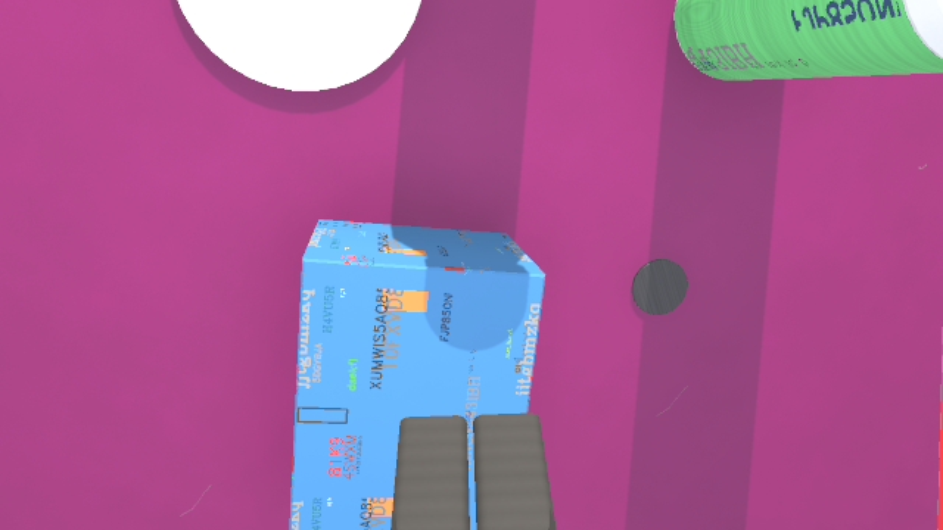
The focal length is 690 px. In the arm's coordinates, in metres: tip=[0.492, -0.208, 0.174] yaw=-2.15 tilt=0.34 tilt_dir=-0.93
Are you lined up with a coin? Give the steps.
Coin: pixel (659, 286)
Spot straight below the gripper: (407, 215)
Gap right in the image ≈ 0.111 m
Gap up in the image ≈ -0.038 m
Image right, in the arm's axes = (cos(yaw), sin(yaw)) = (cos(-2.15), sin(-2.15)) = (-0.547, -0.837)
Image up, in the arm's axes = (-sin(yaw), cos(yaw)) = (0.837, -0.547)
Move = gap right * image right + gap up * image up = 0.111 * (-0.547, -0.837) + (-0.038) * (0.837, -0.547) = (-0.093, -0.072) m
New position = tip + move = (0.492, -0.208) + (-0.093, -0.072) = (0.399, -0.280) m
Length of the move = sqrt((-0.093)^2 + (-0.072)^2) = 0.118 m
Lined up (within 0.02 m)? 0.118 >= 0.02, so no
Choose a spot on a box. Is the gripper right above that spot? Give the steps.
Box: pixel (401, 355)
Spot straight below the gripper: (407, 215)
Gap right in the image ≈ -0.006 m
Gap up in the image ≈ -0.034 m
Image right, in the arm's axes = (cos(yaw), sin(yaw)) = (cos(-2.15), sin(-2.15)) = (-0.547, -0.837)
Image up, in the arm's axes = (-sin(yaw), cos(yaw)) = (0.837, -0.547)
Move = gap right * image right + gap up * image up = -0.006 * (-0.547, -0.837) + (-0.034) * (0.837, -0.547) = (-0.025, 0.024) m
New position = tip + move = (0.492, -0.208) + (-0.025, 0.024) = (0.467, -0.184) m
Length of the move = sqrt((-0.025)^2 + 0.024^2) = 0.035 m
Lined up (within 0.02 m)? 0.035 >= 0.02, so no
